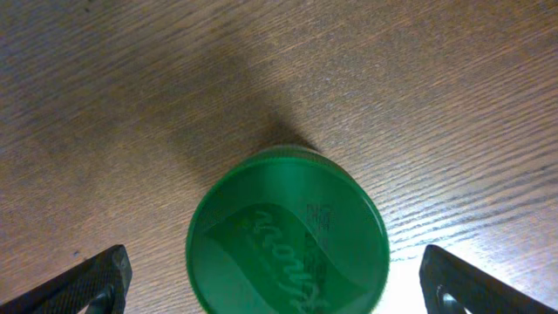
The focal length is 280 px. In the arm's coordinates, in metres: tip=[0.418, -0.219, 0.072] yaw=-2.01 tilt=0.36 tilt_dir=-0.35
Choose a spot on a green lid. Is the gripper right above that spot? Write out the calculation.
Green lid: at (288, 249)
Going straight down, the gripper lands at: (275, 260)
Error right in the picture ≈ 0.004 m
Error up in the picture ≈ 0.005 m
Picture right, in the arm's axes = (cos(yaw), sin(yaw)) = (cos(-2.01), sin(-2.01)) = (-0.425, -0.905)
Picture up, in the arm's axes = (-sin(yaw), cos(yaw)) = (0.905, -0.425)
Move = error right * picture right + error up * picture up = 0.004 * (-0.425, -0.905) + 0.005 * (0.905, -0.425) = (0.003, -0.006) m
Target = tip + move = (0.418, -0.219) + (0.003, -0.006) = (0.421, -0.225) m
Distance to move = sqrt(0.003^2 + (-0.006)^2) = 0.007 m
Lined up (within 0.02 m)? 0.007 < 0.02, so yes
